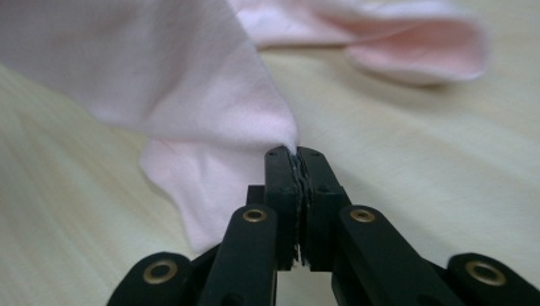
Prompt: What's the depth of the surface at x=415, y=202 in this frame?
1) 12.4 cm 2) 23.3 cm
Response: 1

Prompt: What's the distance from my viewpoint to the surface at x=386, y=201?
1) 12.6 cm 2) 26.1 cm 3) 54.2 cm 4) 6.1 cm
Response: 1

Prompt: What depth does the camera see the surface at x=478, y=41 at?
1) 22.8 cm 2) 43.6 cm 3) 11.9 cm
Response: 3

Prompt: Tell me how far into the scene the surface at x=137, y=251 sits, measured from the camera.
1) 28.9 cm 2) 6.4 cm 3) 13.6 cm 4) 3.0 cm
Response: 3

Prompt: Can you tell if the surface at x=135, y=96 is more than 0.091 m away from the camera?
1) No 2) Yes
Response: 2

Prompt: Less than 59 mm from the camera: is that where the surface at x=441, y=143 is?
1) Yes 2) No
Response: 2

